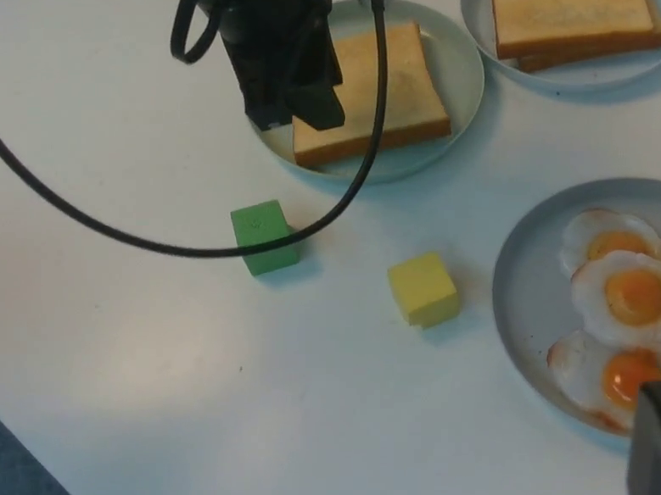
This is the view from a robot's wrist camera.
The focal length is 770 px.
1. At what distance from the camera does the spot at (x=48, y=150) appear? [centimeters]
63.1cm, roughly.
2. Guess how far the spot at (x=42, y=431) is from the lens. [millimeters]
Close to 509mm.
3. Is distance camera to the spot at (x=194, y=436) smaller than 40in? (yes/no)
yes
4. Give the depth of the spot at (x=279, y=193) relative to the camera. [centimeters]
57.5cm, roughly.
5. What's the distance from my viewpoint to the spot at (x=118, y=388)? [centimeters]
Depth: 51.6cm.
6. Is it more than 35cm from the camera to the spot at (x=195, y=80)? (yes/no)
yes
